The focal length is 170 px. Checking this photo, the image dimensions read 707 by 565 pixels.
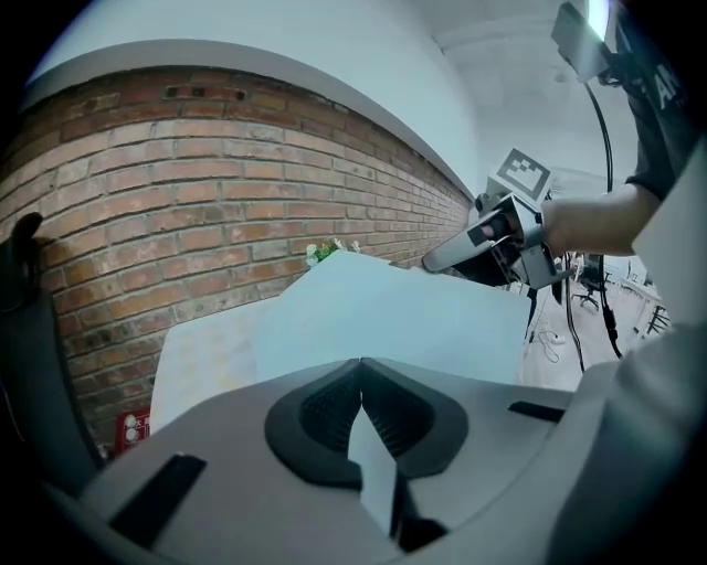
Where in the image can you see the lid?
(387,321)

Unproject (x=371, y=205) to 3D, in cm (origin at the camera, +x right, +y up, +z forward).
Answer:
(7.9, 33.8, 71.3)

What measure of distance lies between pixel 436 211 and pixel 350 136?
1023 mm

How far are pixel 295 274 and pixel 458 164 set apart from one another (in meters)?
1.565

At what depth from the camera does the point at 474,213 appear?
7.301 feet

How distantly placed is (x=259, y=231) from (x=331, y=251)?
0.738 feet

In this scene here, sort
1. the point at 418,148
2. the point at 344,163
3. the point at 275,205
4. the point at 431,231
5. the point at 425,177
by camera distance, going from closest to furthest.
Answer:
the point at 275,205, the point at 344,163, the point at 418,148, the point at 425,177, the point at 431,231

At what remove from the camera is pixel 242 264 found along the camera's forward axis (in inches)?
16.20

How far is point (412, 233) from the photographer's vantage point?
1.037m

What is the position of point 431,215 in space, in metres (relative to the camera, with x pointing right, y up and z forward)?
(0.611, 0.513, 1.204)

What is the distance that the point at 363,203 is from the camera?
679 mm

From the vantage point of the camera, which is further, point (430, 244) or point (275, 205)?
point (430, 244)

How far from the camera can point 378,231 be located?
785 mm

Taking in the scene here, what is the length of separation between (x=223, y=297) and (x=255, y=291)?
0.093 meters

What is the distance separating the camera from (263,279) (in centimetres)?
46.6

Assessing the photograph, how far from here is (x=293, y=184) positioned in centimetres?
45.6

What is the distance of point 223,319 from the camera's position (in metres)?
0.367

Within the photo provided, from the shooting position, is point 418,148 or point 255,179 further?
point 418,148
